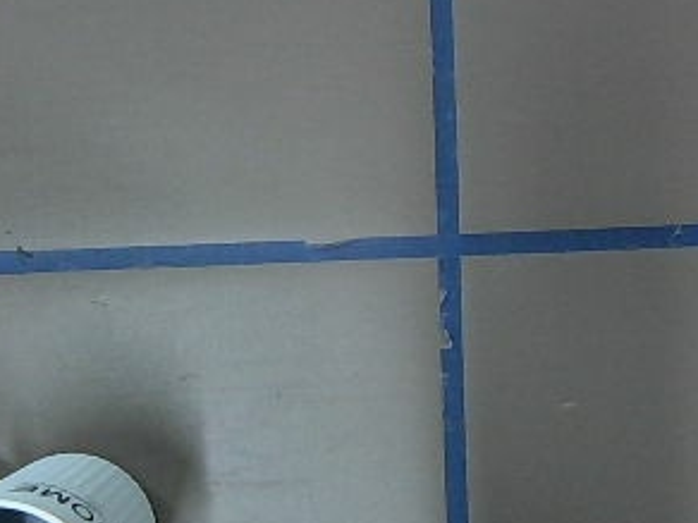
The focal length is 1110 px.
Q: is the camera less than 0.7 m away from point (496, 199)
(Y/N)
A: Y
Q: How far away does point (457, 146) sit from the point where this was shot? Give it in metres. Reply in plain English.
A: Looks like 0.496 m.
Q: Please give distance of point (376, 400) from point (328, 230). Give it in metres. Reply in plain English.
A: About 0.080 m.
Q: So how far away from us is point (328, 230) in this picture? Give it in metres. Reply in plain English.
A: It's about 0.500 m away.
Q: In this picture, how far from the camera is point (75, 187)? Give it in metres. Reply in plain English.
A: Depth: 0.505 m.
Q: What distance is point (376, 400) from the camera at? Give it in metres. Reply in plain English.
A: 0.503 m.
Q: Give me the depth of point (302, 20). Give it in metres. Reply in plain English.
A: 0.496 m, roughly.
